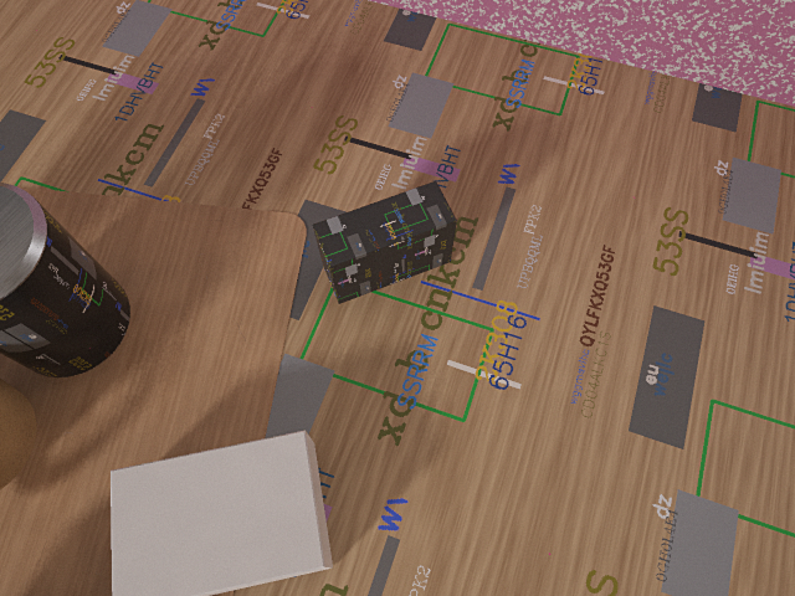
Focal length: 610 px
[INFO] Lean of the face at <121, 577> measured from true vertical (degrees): 90
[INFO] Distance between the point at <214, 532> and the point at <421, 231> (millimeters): 196
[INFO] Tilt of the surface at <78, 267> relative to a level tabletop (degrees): 90
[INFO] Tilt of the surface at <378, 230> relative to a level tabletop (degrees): 0
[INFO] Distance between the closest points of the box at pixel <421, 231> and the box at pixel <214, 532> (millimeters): 91
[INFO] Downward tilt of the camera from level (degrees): 66
